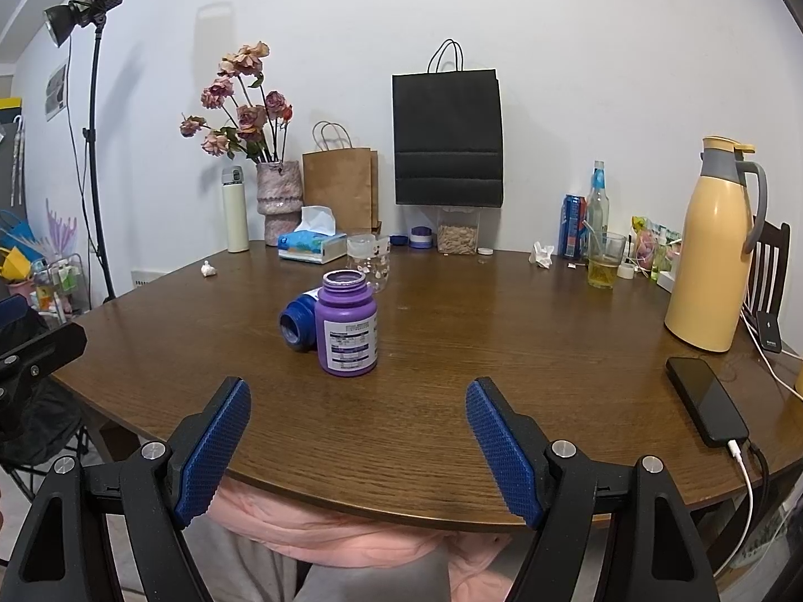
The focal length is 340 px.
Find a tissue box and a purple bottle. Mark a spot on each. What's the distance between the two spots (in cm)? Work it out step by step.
Tissue box: pixel (334, 247), depth ≈ 75.6 cm
Purple bottle: pixel (346, 307), depth ≈ 31.5 cm
Difference across the image ≈ 11.4 cm
Depth difference = 75.6 - 31.5 = 44.1 cm
Total distance = √(difference across the image² + depth difference²) = √(11.4² + 44.1²) = 45.5 cm
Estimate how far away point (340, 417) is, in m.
0.28
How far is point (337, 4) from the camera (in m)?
0.73
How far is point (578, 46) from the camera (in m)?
0.58
